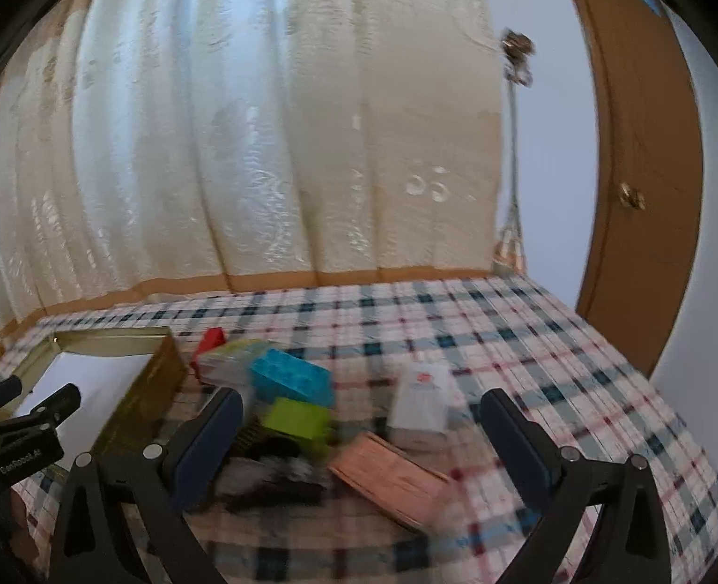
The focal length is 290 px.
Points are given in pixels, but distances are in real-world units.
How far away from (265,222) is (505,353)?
1.184 ft

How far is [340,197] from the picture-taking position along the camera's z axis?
396mm

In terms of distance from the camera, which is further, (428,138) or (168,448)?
(428,138)

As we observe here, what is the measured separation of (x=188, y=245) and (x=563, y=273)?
76.1 centimetres

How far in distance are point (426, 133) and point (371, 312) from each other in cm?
26.1

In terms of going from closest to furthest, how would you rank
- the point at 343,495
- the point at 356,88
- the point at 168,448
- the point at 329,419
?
the point at 168,448 → the point at 343,495 → the point at 329,419 → the point at 356,88

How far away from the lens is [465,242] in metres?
0.438

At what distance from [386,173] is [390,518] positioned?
1.272 ft

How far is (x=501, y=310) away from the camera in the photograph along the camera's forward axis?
0.372m

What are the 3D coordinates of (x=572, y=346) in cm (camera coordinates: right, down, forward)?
(26.5, 6.4, 28.1)

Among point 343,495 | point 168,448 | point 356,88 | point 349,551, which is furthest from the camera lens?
point 356,88

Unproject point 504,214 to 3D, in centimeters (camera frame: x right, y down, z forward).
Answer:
(26.8, -14.6, 47.1)

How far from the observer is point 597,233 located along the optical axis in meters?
0.508

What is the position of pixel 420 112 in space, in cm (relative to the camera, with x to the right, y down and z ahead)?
(8.4, -24.6, 33.3)

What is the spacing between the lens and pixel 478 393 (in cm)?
23.7

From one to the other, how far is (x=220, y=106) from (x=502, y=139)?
0.415m

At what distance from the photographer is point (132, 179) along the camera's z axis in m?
0.360

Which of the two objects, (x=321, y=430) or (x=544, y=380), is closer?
(x=321, y=430)

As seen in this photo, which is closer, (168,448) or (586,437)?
(168,448)

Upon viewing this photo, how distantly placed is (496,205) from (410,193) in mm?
147

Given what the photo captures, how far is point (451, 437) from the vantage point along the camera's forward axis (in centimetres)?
19.6

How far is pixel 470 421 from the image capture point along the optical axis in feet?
0.681

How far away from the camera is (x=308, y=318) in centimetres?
37.0
